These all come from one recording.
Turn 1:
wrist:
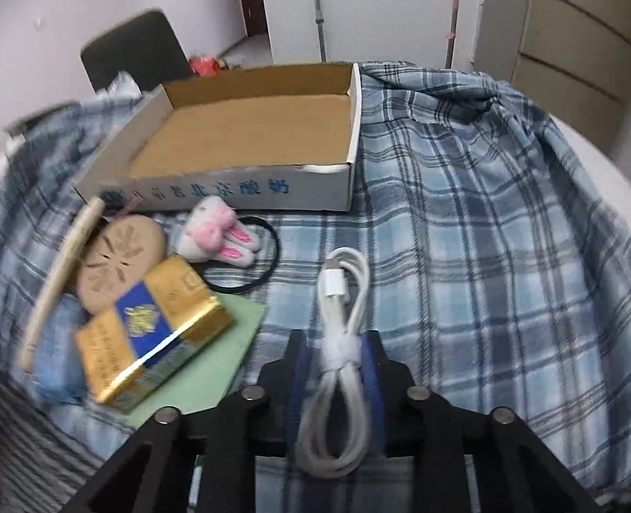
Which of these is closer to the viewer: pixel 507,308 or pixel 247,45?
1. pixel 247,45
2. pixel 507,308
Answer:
2
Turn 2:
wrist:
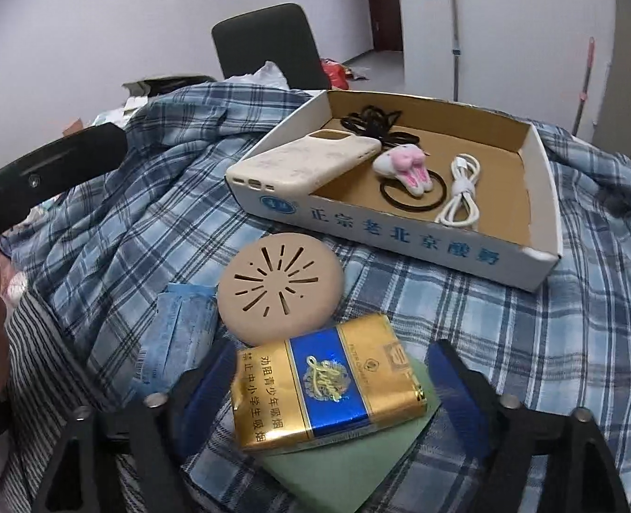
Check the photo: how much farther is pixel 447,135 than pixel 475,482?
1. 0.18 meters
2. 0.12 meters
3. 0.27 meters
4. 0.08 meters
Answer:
1
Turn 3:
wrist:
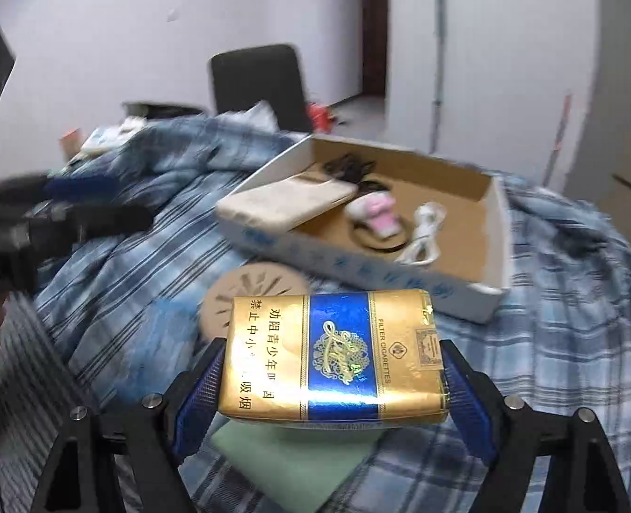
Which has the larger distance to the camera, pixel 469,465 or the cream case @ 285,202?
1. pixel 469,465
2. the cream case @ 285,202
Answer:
2
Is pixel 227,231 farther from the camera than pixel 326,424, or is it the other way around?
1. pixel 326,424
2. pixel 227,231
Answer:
2
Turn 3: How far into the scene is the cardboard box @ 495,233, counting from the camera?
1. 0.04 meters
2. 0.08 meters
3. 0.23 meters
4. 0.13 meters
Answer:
3
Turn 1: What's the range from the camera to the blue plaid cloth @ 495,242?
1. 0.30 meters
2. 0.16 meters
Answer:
2
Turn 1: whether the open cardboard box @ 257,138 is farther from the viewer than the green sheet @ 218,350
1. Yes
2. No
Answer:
1
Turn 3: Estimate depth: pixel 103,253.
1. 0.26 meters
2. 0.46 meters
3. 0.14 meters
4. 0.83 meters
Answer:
1
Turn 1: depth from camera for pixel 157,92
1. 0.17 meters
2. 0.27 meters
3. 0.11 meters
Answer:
2
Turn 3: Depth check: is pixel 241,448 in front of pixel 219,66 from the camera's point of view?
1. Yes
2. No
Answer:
1
